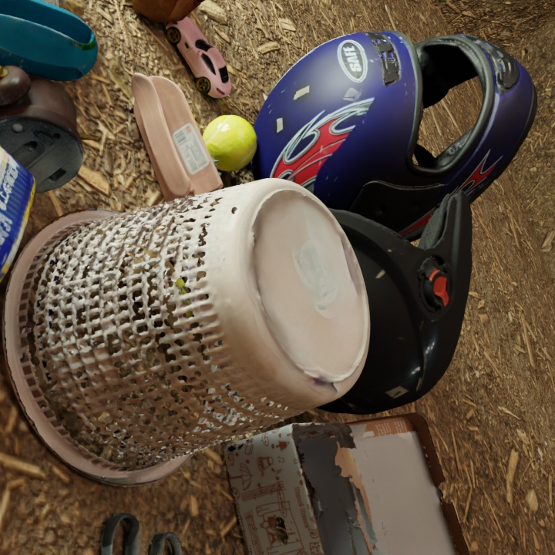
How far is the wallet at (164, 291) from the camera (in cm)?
67.2
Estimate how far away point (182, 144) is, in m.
0.71
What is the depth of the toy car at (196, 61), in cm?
90.4
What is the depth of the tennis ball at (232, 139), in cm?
83.5
